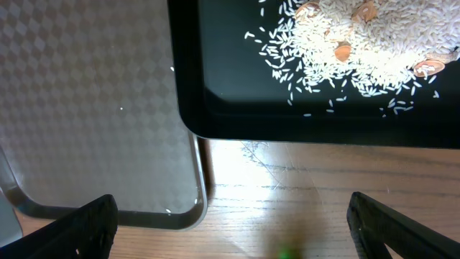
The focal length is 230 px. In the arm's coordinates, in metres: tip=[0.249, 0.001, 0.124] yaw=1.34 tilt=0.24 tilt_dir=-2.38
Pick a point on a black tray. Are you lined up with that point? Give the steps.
Black tray: pixel (233, 107)
Spot straight below the gripper: (255, 129)
Offset right in the image ≈ -0.023 m
Offset up in the image ≈ 0.014 m
Image right, in the arm's axes = (cos(yaw), sin(yaw)) = (cos(1.34), sin(1.34)) = (0.229, 0.973)
Image up, in the arm's axes = (-sin(yaw), cos(yaw)) = (-0.973, 0.229)
Move = offset right × image right + offset up × image up = -0.023 × (0.229, 0.973) + 0.014 × (-0.973, 0.229) = (-0.019, -0.019) m
Target = tip + move = (0.249, 0.001) + (-0.019, -0.019) = (0.230, -0.018) m
Distance to move = √((-0.019)² + (-0.019)²) = 0.027 m
Lined up (within 0.02 m)? 0.027 ≥ 0.02, so no
